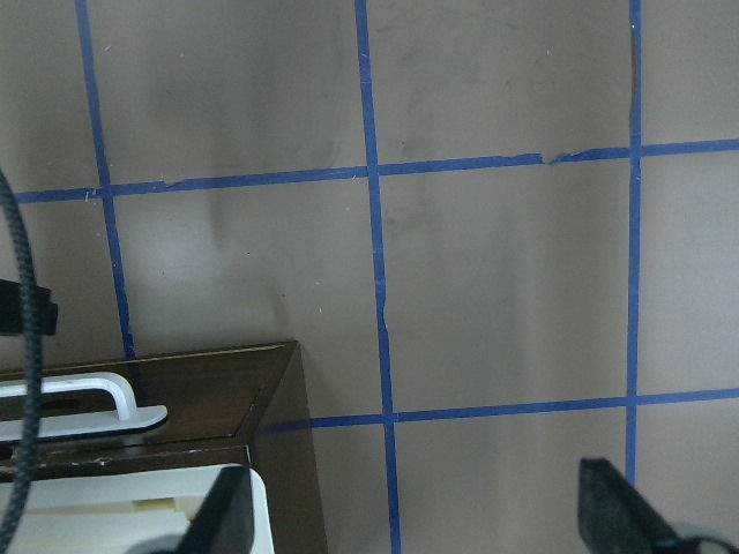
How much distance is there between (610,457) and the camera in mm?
532

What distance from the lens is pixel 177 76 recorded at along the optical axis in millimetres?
469

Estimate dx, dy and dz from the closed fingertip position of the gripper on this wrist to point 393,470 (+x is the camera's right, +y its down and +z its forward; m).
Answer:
(0.010, 0.133, 0.373)

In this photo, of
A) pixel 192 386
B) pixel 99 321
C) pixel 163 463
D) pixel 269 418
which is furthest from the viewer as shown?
pixel 99 321

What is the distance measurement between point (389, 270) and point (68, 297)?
30.2 cm

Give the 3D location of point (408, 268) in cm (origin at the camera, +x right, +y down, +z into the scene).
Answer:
(3.5, -1.0, 49.9)

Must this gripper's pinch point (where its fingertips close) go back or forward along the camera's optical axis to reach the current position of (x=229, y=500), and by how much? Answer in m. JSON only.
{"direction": "back", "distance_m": 0.035}

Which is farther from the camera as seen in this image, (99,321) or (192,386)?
(99,321)

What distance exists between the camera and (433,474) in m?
0.534

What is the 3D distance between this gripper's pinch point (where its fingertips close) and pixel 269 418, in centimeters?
21.5

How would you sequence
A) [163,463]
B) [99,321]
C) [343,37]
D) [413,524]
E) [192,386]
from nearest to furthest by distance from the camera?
[163,463]
[192,386]
[343,37]
[99,321]
[413,524]

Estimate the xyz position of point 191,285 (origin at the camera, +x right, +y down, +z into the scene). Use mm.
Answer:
(-168, 6, 501)

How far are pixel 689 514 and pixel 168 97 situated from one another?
0.647 metres

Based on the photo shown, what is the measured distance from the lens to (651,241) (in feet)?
1.623

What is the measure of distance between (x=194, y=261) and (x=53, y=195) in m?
0.139

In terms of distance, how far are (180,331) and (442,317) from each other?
0.249 meters

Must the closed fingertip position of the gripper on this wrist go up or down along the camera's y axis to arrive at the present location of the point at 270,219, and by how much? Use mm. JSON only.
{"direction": "up", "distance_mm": 112}

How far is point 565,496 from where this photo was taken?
539 millimetres

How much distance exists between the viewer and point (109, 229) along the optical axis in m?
0.492

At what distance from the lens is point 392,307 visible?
0.505 meters

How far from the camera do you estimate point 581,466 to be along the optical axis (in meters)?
0.144

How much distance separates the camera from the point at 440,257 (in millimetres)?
497

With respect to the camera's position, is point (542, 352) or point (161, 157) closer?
point (161, 157)

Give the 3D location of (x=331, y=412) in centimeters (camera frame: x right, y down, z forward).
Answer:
(-3.8, 13.0, 52.3)

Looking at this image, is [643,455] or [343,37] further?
[643,455]

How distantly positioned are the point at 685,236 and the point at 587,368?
15.2 centimetres

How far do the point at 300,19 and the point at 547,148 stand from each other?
9.62 inches
